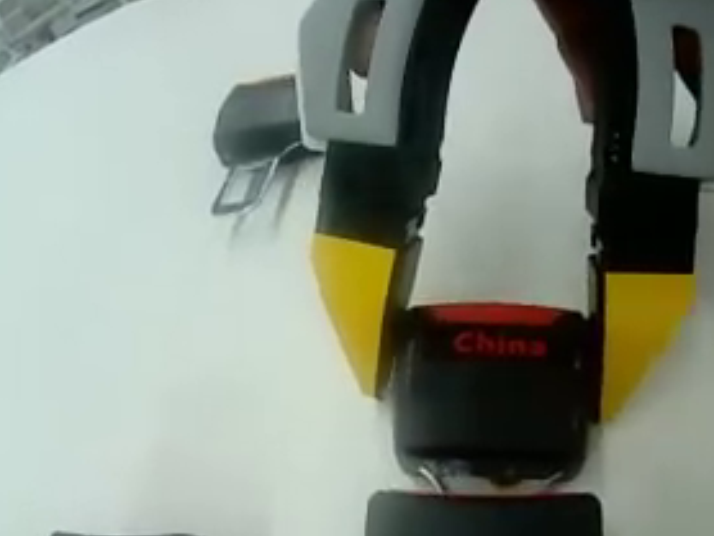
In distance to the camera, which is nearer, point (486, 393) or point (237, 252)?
point (486, 393)

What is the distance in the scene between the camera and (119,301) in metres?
0.21

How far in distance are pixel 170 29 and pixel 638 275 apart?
1.425ft

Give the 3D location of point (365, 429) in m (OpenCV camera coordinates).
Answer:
(0.002, 0.047, 0.154)

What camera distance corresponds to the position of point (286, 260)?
20.4 cm

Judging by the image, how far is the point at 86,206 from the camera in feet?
0.88

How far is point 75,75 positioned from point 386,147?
16.52 inches

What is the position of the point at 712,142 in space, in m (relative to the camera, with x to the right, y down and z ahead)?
(0.073, -0.033, 0.098)

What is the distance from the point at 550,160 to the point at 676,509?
149 mm

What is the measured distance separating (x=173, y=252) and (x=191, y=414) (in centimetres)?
7.9

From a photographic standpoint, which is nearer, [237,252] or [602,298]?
[602,298]

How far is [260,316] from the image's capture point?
190 mm

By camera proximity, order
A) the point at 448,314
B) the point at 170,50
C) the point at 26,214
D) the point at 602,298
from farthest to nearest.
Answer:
the point at 170,50, the point at 26,214, the point at 448,314, the point at 602,298

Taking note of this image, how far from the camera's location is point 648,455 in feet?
0.43

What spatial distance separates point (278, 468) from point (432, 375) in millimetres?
57

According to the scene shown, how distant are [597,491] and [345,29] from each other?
134 millimetres

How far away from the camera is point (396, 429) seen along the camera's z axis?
5.12 inches

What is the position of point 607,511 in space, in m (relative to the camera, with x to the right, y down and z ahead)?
(0.066, 0.063, 0.122)

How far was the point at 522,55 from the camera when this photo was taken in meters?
0.28

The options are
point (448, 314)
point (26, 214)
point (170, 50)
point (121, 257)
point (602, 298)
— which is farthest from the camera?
point (170, 50)

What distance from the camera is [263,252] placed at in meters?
0.21

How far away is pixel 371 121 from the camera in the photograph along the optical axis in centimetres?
12.2

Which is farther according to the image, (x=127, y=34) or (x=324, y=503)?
(x=127, y=34)
